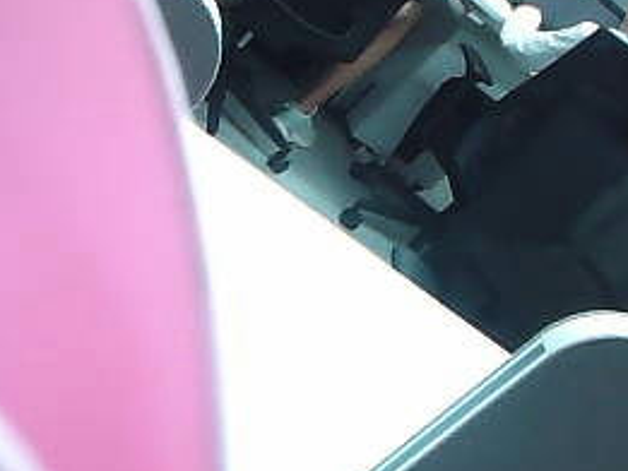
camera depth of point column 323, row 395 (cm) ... 104
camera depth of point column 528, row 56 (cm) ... 397
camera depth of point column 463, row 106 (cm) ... 413
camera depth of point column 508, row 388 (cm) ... 53
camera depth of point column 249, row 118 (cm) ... 380
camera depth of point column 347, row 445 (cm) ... 101
